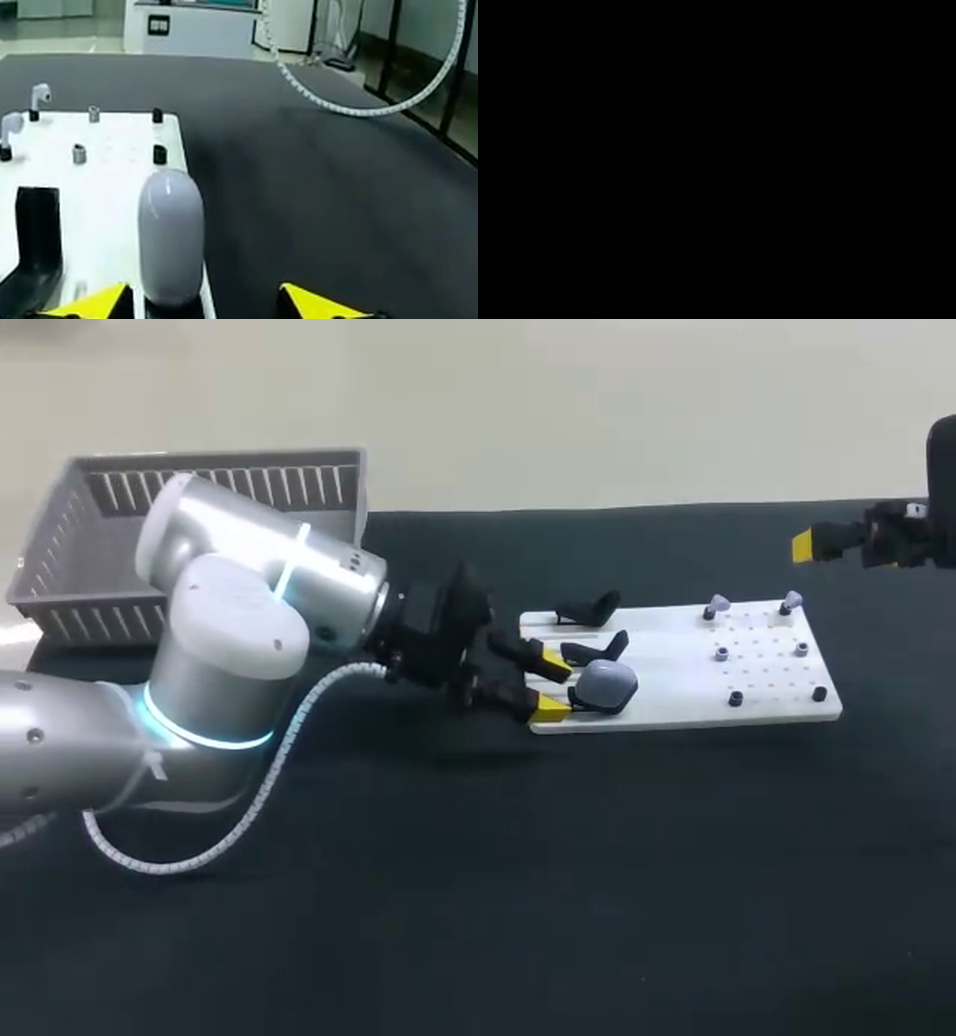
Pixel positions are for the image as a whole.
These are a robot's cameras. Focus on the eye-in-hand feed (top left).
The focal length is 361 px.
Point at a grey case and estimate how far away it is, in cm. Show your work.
Position in the image: (171, 230)
Opposite edges: (139, 237), (204, 237)
Span in pixels = 204 - 139 = 65 px
Actual span ≈ 2.1 cm
Depth = focal length × actual span / span in pixels = 361 × 2.1 / 65 = 11.7 cm
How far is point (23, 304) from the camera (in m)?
0.108
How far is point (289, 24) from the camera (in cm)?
412.4
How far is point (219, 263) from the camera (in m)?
0.181
